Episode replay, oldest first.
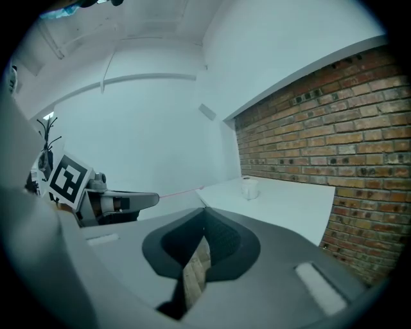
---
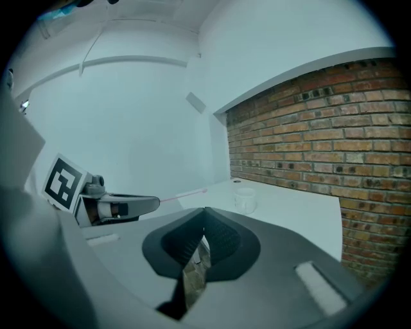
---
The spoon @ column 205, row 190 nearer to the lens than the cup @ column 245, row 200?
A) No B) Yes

A

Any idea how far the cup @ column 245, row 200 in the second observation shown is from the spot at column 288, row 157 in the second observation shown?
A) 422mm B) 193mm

A

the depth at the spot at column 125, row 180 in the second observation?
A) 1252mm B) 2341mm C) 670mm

C

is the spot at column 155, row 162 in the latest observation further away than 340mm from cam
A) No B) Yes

B

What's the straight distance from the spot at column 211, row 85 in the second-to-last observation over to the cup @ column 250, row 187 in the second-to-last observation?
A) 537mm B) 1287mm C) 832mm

B

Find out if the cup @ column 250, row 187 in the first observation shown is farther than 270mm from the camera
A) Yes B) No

A

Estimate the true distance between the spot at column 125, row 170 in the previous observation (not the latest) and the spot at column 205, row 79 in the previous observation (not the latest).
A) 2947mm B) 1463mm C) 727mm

B

